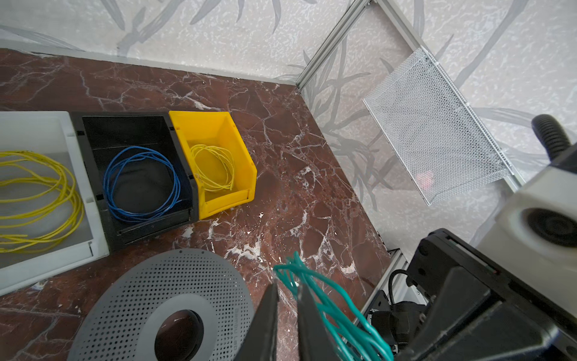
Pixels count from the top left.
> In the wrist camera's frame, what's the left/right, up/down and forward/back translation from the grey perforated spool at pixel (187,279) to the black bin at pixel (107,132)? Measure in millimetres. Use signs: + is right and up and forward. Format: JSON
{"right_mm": -146, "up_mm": 197, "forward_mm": 40}
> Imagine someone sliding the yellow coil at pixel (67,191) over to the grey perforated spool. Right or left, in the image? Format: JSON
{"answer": "right"}
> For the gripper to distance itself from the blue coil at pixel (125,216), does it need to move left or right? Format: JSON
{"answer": "right"}
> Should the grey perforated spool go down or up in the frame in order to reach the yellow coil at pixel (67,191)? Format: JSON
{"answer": "up"}
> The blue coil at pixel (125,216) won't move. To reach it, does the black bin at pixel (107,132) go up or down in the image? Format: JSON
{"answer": "down"}
